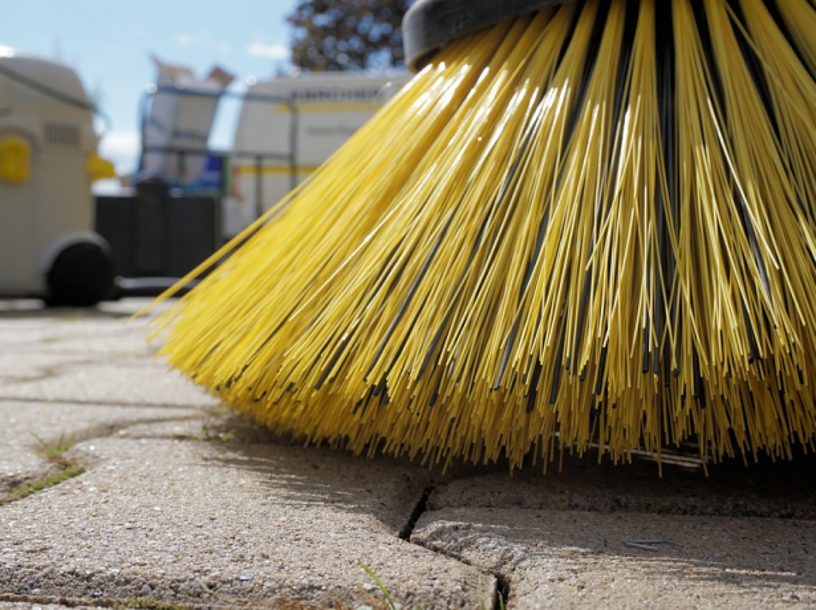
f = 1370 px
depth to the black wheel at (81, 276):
2.96 m
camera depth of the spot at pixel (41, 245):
2.93 m
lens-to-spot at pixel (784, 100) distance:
1.25 m
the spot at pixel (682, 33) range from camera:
1.28 m
